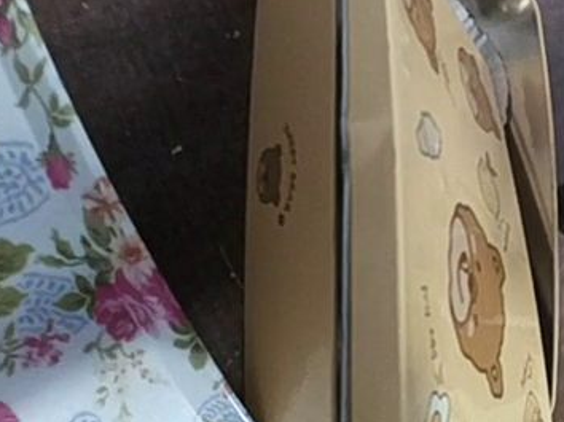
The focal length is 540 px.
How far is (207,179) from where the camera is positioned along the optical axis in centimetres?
17.6

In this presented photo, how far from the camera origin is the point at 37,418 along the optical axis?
137 mm

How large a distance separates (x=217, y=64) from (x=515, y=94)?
122 millimetres

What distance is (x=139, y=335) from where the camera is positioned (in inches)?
6.16

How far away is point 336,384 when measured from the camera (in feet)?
0.41

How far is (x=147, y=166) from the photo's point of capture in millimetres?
166

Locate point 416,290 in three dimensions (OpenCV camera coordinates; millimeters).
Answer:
(31, 18, 119)

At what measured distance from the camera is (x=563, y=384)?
11.06 inches

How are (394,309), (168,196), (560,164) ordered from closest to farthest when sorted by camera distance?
1. (394,309)
2. (168,196)
3. (560,164)

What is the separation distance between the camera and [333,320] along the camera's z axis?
0.13 m

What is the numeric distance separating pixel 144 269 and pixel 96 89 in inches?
2.29

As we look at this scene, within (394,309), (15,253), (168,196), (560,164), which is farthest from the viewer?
(560,164)

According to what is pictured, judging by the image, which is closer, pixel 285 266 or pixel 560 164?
pixel 285 266

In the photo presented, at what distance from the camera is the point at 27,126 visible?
14.4 centimetres

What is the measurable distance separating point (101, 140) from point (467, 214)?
11.2 centimetres

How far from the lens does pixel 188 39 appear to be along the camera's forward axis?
0.576 ft

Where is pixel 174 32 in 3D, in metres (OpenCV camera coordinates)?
(-0.037, -0.060, 0.173)

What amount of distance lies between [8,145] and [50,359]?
0.201 feet

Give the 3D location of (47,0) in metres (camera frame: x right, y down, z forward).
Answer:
(-0.076, -0.065, 0.150)

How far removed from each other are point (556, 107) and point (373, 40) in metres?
0.22

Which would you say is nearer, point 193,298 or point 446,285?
point 446,285

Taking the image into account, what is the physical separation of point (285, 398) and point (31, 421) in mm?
75

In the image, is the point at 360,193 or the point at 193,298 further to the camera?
the point at 193,298
